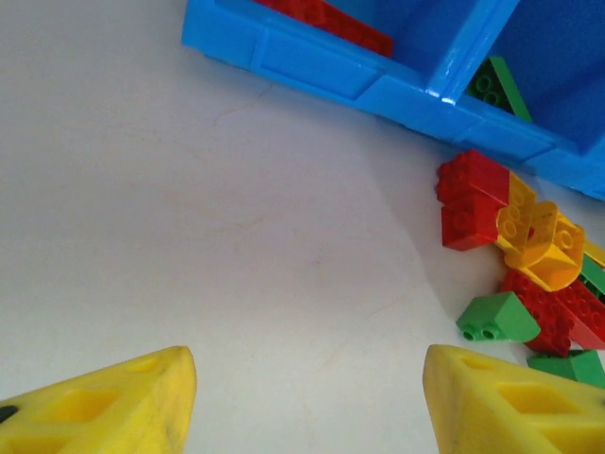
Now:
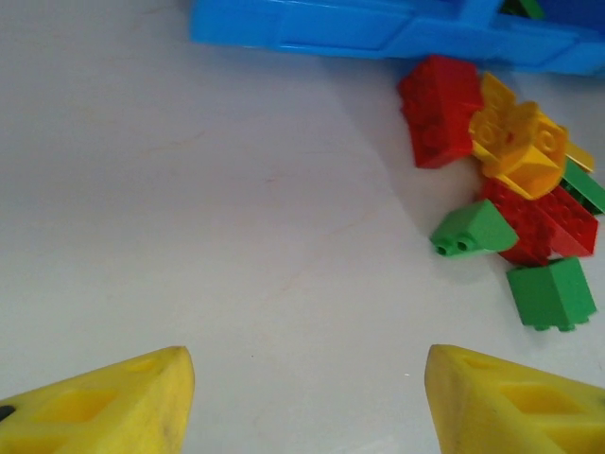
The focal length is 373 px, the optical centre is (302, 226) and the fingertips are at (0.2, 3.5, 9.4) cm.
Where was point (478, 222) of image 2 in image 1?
[503, 312]
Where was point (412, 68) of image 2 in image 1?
[453, 156]
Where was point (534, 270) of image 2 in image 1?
[554, 360]
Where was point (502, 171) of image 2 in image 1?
[524, 264]
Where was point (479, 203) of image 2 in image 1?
[504, 294]
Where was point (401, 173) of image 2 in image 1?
[432, 258]
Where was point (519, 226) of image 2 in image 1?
[540, 317]
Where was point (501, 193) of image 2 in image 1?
[523, 285]
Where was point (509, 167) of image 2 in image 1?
[531, 261]
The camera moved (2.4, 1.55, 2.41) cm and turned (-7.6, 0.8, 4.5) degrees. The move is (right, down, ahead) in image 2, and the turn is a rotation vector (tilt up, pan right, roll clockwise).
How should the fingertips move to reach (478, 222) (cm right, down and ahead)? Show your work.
Match in image 1: (503, 312)
Lens distortion: small, but there's too little parallax to triangulate reliably
Depth by eye ~ 21.2 cm
Right of the camera = (x - centre x) * depth / focal length = (478 - 302) * 21.2 / 373 = 10.0 cm
Down from the camera = (y - centre y) * depth / focal length = (222 - 226) * 21.2 / 373 = -0.2 cm
Offset = (right, down, depth) - fingertips = (10.0, -0.2, 21.2) - (0.2, 3.5, 9.4) = (9.8, -3.7, 11.8) cm
Between the fingers? no
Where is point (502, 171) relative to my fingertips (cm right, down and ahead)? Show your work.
Match in image 1: (524, 264)
Lens distortion: small
With the camera's turn undone = (524, 264) rotated by (7.6, -0.8, -4.5) degrees = (517, 197)
Shift in y = 197 - 171 = 26 px
Pixels from centre = 197 - 226 = -29 px
Depth = (focal length * move down - pixels from centre * move ahead) / shift = (373 * 1.55 - (-29) * 2.41) / 26 = (578.15 - (-69.89)) / 26 = 648.04 / 26 = 24.9 cm
Right of the camera = (x - centre x) * depth / focal length = (502 - 302) * 24.9 / 373 = 13.4 cm
Down from the camera = (y - centre y) * depth / focal length = (171 - 226) * 24.9 / 373 = -3.7 cm
Offset = (right, down, depth) - fingertips = (13.4, -3.7, 24.9) - (0.2, 3.5, 9.4) = (13.2, -7.2, 15.5) cm
Between the fingers? no
